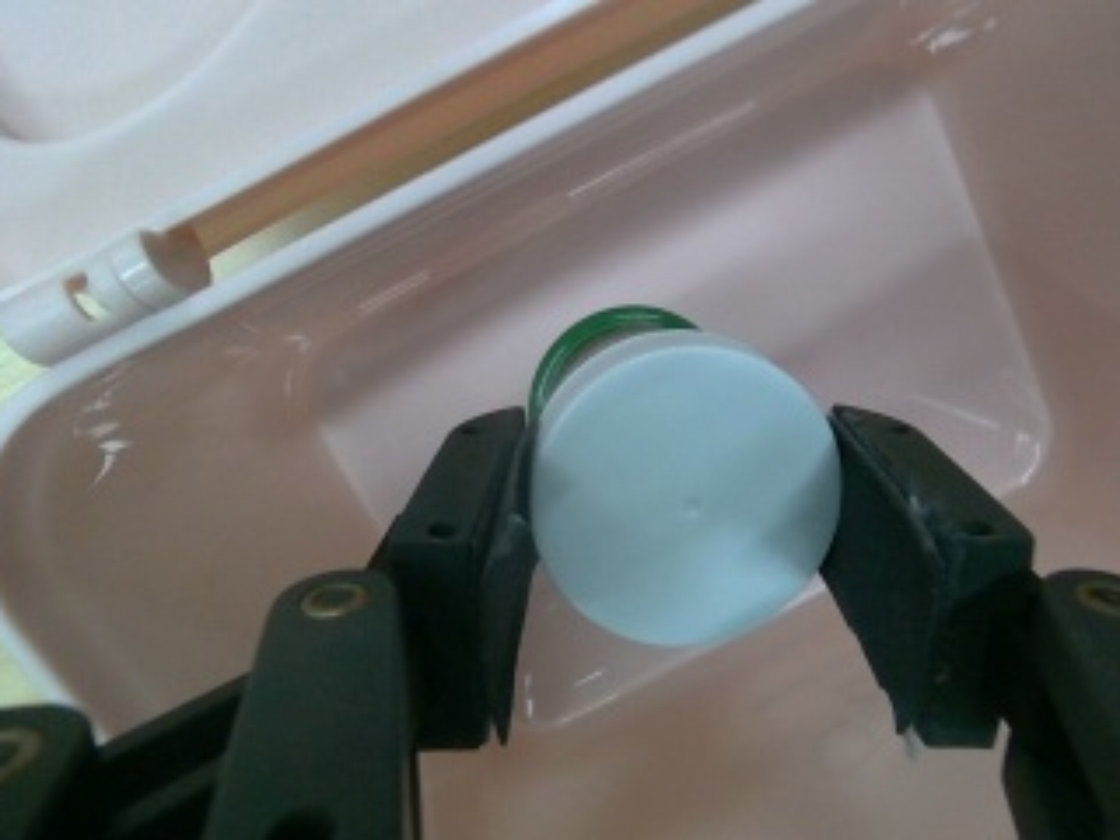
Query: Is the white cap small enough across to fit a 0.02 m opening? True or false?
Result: False
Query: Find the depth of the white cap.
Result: 0.094 m
